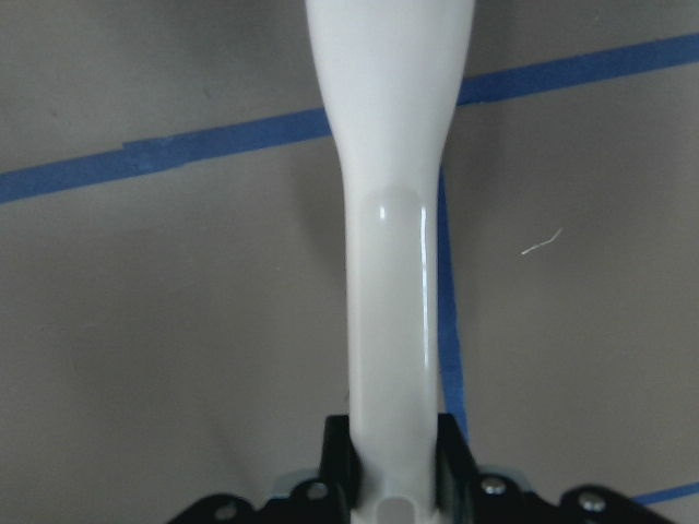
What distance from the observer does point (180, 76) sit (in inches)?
6.43

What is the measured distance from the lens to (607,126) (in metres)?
0.19

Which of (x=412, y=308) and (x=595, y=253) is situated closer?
(x=412, y=308)

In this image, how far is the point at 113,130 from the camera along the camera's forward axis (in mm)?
168

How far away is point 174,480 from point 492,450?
0.16 meters

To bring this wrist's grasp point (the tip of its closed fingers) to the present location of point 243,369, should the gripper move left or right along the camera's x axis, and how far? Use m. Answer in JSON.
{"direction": "left", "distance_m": 0.059}

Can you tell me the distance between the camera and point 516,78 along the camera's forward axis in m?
0.18

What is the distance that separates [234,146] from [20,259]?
0.09 metres

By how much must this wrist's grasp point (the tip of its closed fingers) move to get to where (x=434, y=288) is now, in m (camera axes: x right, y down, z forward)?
(0.009, -0.051, -0.032)

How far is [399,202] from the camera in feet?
0.40

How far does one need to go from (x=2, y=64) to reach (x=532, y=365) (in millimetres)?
235

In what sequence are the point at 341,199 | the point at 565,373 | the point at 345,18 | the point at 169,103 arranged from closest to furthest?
the point at 345,18 → the point at 169,103 → the point at 341,199 → the point at 565,373

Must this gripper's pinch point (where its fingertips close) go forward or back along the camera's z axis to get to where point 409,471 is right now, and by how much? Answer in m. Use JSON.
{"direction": "back", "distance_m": 0.031}

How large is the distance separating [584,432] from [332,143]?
199 millimetres

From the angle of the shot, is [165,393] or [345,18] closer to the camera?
[345,18]

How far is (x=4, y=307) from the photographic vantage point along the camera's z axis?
0.631ft

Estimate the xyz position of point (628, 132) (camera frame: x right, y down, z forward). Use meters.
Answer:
(0.104, -0.049, 0.190)

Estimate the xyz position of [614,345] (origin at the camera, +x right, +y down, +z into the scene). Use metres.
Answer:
(0.123, 0.038, 0.237)

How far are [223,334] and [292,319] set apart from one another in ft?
0.10

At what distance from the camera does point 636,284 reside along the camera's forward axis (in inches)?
8.75

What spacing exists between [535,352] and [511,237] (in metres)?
0.06

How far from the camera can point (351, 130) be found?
0.12m

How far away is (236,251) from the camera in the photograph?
193 millimetres

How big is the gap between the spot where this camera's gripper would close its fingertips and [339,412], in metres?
0.08

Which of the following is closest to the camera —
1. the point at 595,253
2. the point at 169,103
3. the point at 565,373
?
the point at 169,103

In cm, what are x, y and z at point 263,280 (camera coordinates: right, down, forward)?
(-3.4, 0.6, 20.0)

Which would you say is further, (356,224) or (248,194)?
(248,194)
